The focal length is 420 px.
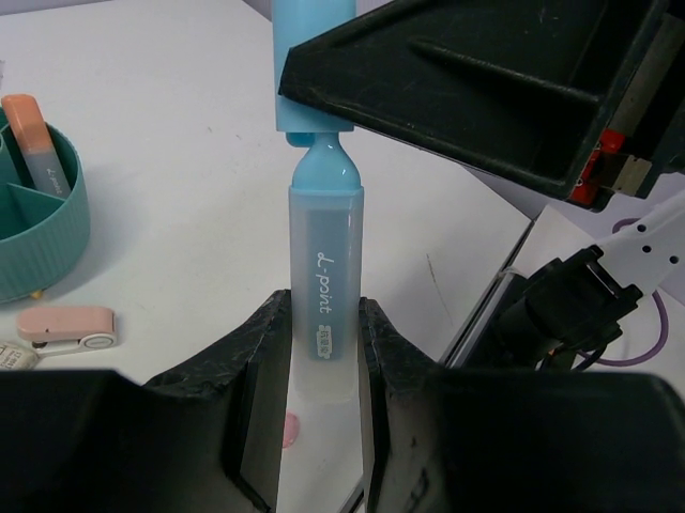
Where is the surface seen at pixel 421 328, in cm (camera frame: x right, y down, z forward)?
(8.7, 7.5, 46.5)

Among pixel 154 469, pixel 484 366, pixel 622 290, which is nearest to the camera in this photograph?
pixel 154 469

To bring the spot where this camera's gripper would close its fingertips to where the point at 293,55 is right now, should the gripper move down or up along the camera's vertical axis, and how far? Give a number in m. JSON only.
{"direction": "up", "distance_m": 0.070}

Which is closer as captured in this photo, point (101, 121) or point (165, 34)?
point (101, 121)

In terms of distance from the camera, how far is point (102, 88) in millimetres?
522

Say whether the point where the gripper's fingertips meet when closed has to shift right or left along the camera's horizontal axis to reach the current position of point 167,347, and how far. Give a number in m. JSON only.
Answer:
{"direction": "left", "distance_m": 0.146}

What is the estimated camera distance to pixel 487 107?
111mm

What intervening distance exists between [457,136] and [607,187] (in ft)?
0.133

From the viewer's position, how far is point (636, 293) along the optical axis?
1.184ft

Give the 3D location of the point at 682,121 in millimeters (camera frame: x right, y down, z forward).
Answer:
(81, -33, 99)

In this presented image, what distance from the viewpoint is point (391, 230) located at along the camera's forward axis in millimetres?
539

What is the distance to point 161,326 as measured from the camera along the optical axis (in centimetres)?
37.4

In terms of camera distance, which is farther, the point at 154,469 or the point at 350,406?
the point at 350,406

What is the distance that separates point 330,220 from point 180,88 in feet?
1.768

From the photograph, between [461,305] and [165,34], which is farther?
[165,34]

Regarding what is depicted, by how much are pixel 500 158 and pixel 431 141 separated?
0.019 metres

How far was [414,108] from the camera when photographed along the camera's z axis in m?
0.112

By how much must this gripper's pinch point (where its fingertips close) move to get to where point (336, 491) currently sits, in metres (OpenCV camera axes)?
(0.001, 0.173, 0.194)

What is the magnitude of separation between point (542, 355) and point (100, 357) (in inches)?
16.99

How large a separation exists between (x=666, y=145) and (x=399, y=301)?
38.4 centimetres

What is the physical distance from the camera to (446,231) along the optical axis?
0.573 m

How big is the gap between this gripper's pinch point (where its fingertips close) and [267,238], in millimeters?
330

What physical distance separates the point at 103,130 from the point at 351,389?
0.475 m

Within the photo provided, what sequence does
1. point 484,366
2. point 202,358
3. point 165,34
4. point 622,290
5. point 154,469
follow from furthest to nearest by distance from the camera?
point 165,34, point 484,366, point 622,290, point 202,358, point 154,469

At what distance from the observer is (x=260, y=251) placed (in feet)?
1.493

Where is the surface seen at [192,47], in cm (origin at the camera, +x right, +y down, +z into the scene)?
(-22.8, -32.4, 63.2)

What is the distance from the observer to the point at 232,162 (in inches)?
20.38
